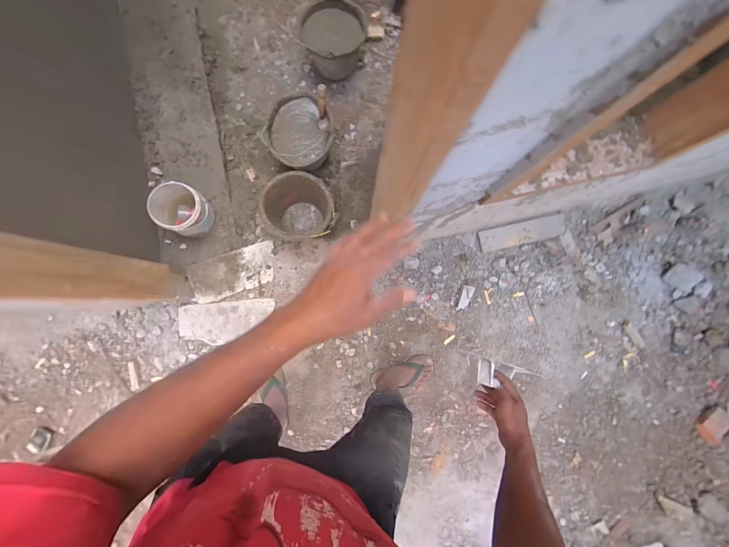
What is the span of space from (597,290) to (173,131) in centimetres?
193.6

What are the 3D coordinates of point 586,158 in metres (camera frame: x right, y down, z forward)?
(0.551, -0.286, 0.760)

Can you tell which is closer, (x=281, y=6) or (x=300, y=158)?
(x=300, y=158)

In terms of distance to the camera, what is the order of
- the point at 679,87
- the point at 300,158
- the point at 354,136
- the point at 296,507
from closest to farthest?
the point at 296,507 < the point at 679,87 < the point at 300,158 < the point at 354,136

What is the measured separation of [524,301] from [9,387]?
84.00 inches

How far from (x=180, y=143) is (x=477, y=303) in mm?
1451

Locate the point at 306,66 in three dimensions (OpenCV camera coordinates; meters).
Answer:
(-0.275, -0.987, 1.464)

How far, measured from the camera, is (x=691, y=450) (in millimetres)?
1306

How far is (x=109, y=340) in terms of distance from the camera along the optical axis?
1.25 m

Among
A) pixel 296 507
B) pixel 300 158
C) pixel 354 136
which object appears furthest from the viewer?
pixel 354 136

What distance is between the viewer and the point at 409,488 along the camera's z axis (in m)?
1.25

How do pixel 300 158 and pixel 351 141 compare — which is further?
pixel 351 141

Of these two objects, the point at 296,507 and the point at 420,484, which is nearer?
the point at 296,507

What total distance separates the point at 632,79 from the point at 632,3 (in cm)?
13.1

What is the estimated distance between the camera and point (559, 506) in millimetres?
1263

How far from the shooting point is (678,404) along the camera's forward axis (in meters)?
1.30

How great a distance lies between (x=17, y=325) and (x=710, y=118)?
2.28 metres

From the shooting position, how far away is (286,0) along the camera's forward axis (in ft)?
4.95

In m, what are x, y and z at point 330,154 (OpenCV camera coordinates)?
(-0.159, -0.553, 1.420)

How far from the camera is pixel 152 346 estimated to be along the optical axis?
1259 millimetres

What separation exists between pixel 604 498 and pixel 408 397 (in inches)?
36.77

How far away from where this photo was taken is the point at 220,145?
1.36 meters

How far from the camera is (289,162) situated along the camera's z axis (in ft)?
3.99
